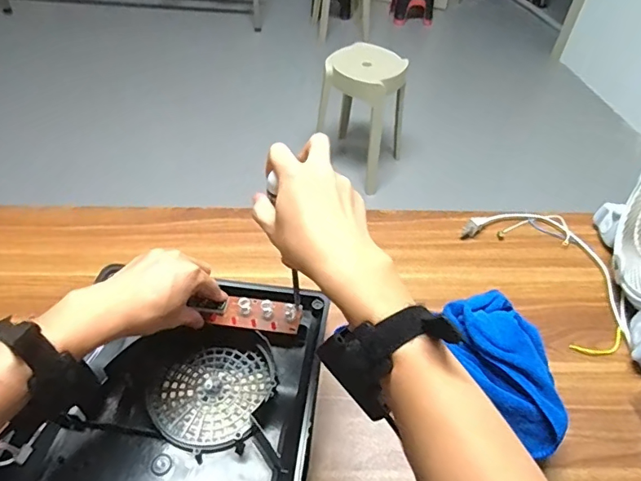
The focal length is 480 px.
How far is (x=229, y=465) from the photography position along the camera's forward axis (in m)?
0.454

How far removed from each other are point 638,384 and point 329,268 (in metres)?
0.439

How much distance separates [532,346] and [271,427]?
27.5 cm

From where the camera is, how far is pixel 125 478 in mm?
444

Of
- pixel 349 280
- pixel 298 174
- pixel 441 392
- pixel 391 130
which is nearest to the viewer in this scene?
pixel 441 392

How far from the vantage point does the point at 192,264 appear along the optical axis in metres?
0.466

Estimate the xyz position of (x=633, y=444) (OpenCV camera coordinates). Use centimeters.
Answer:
(32.6, 21.3, 49.6)

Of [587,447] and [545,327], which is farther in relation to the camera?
[545,327]

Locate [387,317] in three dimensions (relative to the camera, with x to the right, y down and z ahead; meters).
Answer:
(0.044, 0.050, 0.308)

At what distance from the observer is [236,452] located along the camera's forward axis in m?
0.463

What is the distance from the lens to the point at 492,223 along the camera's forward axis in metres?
0.712

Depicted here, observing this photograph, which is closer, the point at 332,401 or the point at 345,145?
the point at 332,401

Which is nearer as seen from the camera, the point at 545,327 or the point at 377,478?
the point at 377,478

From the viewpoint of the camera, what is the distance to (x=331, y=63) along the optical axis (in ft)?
5.282

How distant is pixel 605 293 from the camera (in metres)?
0.634

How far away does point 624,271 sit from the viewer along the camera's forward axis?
604 mm

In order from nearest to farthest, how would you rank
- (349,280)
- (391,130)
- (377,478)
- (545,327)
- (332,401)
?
(349,280) < (377,478) < (332,401) < (545,327) < (391,130)

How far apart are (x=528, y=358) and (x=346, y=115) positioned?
5.273 ft

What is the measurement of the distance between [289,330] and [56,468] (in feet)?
0.833

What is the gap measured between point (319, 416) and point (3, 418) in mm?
285

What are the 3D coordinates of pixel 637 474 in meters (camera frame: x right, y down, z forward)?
(0.317, 0.235, 0.477)

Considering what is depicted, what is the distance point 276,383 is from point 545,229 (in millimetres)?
470

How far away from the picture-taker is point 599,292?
63.6cm
